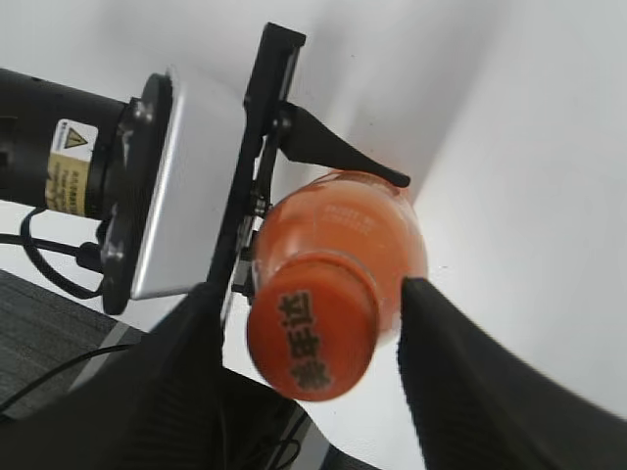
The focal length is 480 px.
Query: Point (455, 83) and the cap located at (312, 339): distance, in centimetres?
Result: 26.5 centimetres
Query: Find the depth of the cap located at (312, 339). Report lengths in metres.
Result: 0.101 metres
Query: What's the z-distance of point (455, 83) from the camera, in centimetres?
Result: 32.2 centimetres
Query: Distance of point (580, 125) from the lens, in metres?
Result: 0.313 metres
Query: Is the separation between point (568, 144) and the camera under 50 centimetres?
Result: Yes
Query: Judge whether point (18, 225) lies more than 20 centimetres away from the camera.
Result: Yes
